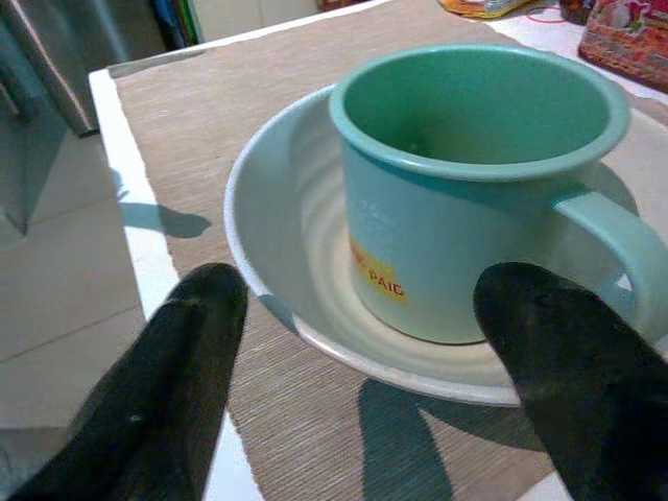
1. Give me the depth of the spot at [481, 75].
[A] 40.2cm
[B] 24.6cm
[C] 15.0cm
C
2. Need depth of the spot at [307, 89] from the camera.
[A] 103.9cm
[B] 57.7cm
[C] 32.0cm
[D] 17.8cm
C
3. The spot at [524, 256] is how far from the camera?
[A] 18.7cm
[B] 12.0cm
B
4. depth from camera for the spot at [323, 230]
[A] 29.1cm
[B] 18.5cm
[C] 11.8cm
B
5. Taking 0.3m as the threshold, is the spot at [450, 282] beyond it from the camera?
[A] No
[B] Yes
A
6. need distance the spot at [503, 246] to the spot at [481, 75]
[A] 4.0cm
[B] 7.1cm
B
